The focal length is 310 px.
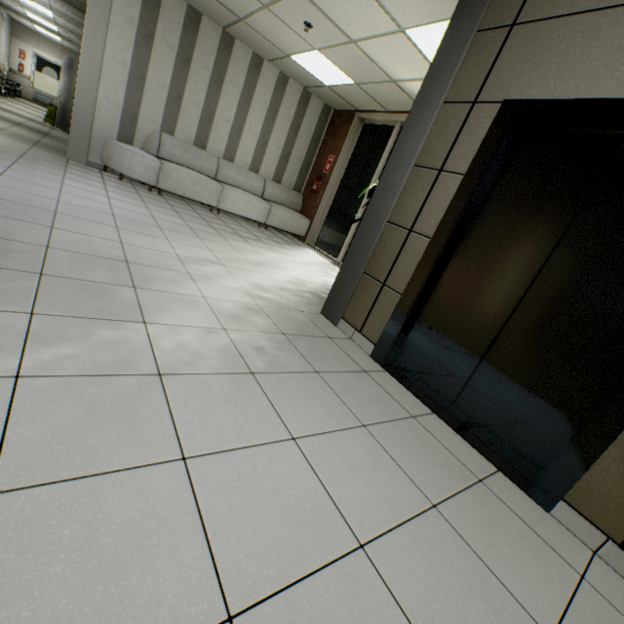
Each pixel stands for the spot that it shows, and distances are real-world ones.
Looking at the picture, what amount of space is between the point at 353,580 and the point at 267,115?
8.32 m

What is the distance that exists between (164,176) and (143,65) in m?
1.97

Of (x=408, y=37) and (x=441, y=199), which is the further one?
(x=408, y=37)

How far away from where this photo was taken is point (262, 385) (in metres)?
1.74

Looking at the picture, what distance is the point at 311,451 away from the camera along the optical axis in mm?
1428

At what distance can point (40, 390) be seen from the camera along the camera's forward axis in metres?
1.16

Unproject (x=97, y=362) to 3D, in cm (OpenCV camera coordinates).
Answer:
(-97, 23, 141)

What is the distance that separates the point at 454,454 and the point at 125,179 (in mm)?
7167

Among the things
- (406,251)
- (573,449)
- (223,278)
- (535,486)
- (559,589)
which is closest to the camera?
(559,589)

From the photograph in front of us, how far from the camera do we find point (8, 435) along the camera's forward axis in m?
0.98

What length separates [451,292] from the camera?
2.41 metres

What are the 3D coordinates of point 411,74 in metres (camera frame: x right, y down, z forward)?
(1.52, -3.62, 4.75)

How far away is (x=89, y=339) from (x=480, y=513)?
2.07 m

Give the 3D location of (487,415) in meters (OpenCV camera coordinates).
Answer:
(1.19, 0.71, 2.13)

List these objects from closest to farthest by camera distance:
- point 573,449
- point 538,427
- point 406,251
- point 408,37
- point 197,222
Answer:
point 573,449 < point 538,427 < point 406,251 < point 408,37 < point 197,222

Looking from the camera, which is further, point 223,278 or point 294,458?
point 223,278

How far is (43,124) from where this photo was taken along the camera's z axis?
948cm

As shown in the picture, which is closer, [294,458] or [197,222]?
[294,458]

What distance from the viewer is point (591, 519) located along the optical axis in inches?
63.0

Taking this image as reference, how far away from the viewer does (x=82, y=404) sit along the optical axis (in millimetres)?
1182

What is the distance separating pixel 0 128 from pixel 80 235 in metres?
5.81

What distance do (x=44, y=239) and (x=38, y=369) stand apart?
161 centimetres

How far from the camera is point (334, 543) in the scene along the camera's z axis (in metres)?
1.08
